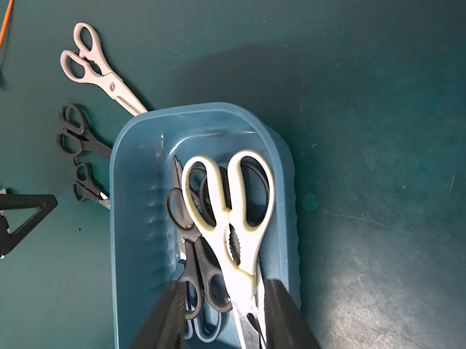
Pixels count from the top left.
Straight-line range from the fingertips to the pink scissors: 0.309 m.
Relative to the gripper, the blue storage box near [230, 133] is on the right.
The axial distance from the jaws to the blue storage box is 0.177 m.
